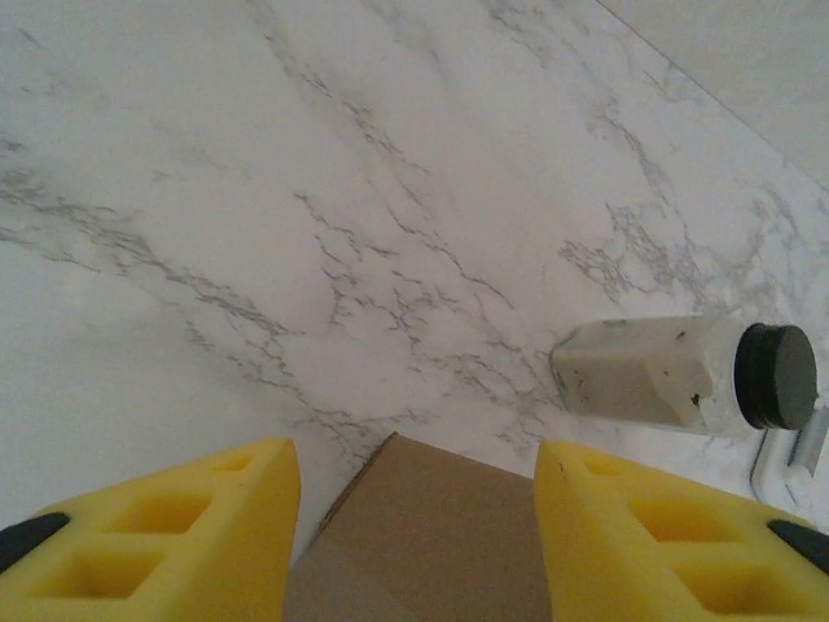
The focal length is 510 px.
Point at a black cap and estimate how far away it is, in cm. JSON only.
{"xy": [775, 369], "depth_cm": 19.0}
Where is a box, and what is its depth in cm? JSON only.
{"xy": [430, 537], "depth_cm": 15.9}
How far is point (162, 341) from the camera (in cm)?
16.9
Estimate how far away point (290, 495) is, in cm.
8.9
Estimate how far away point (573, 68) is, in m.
0.301
